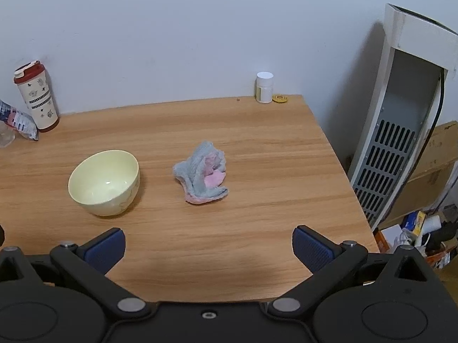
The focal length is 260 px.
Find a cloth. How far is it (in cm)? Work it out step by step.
Location: (202, 173)
Edges: (193, 152), (215, 199)
Span in pixels = sqrt((215 - 193)^2 + (199 - 152)^2) = 52 px
Physical span: about 7.9 cm
Depth = focal length * physical span / span in pixels = 260 * 7.9 / 52 = 39.5 cm
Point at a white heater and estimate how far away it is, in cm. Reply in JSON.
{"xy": [411, 76], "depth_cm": 35.2}
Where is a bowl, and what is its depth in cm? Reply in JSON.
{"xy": [103, 183], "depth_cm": 42.0}
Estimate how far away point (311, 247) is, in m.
0.111
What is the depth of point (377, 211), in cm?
58.9
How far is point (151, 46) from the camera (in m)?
0.556
